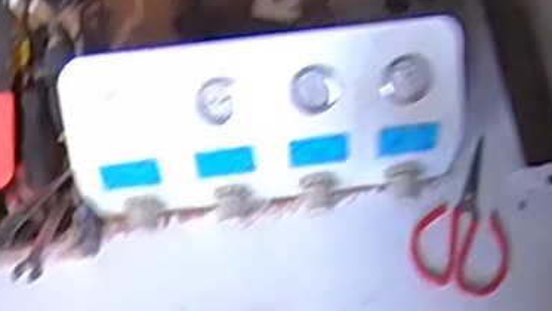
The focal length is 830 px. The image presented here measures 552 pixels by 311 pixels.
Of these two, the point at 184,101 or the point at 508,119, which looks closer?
the point at 184,101

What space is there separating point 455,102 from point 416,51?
0.209 ft

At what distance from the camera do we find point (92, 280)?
850mm

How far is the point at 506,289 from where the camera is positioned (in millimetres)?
853

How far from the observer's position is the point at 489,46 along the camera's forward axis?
0.90 m

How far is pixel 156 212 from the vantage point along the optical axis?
0.88 metres

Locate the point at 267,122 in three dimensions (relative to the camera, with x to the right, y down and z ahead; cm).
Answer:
(-0.9, -3.2, 79.3)

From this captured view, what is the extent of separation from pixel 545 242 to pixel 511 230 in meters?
0.04

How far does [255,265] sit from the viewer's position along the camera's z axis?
84.2cm

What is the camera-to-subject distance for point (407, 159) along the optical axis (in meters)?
0.84

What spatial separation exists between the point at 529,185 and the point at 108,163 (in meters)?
0.43

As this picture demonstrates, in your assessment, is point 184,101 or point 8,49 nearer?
point 184,101

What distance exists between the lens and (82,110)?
2.524ft

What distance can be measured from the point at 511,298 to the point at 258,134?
1.021ft

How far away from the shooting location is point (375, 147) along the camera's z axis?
0.82 meters

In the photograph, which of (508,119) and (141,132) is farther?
(508,119)

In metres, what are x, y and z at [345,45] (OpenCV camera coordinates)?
(0.065, -0.103, 0.773)

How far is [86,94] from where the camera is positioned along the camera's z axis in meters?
0.77

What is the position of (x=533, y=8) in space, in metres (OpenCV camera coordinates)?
(0.312, -0.179, 1.001)

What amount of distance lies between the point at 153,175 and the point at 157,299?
13.3cm

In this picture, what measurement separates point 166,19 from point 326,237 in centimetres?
34.6
